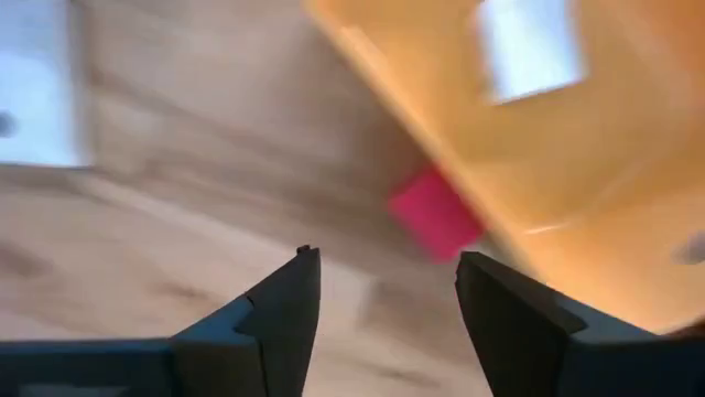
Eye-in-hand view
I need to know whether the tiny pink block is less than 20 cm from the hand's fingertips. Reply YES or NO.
YES
